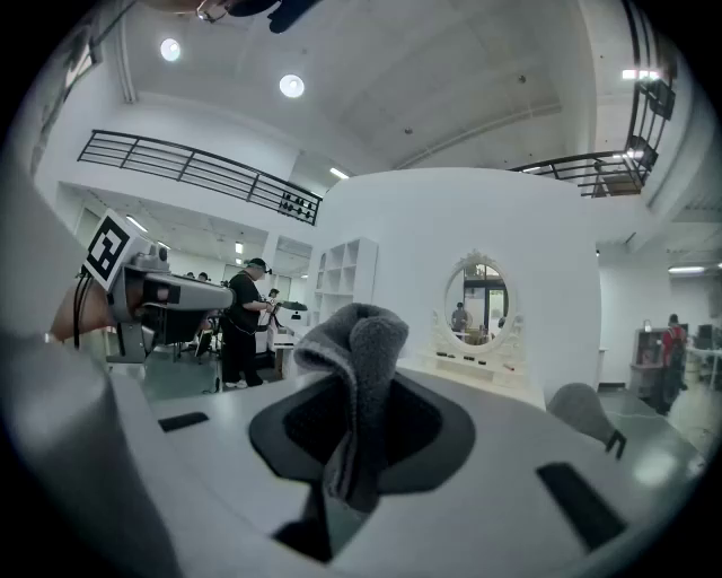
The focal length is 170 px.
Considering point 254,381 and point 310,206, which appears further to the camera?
point 310,206

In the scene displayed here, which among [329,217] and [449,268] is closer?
[449,268]

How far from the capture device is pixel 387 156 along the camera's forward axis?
439.6 cm

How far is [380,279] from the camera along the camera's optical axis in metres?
1.822

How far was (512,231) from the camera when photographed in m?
0.901

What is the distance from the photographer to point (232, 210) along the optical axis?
262.0 cm

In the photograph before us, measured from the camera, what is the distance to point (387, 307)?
1668mm

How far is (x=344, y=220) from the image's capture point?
267.1 centimetres

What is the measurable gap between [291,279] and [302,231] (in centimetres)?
249.8

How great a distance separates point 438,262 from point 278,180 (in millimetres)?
3782

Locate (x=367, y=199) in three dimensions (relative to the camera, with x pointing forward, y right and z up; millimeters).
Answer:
(2294, 20, 1227)

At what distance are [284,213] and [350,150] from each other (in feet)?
9.398

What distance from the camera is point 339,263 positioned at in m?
2.174

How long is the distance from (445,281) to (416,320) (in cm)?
39.4

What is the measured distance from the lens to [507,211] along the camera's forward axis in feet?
3.073

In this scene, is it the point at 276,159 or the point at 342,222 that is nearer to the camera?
the point at 342,222

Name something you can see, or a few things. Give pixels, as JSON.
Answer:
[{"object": "cloth", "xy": [354, 338]}]

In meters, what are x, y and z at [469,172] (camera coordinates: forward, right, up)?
(1.185, 0.905, 0.978)
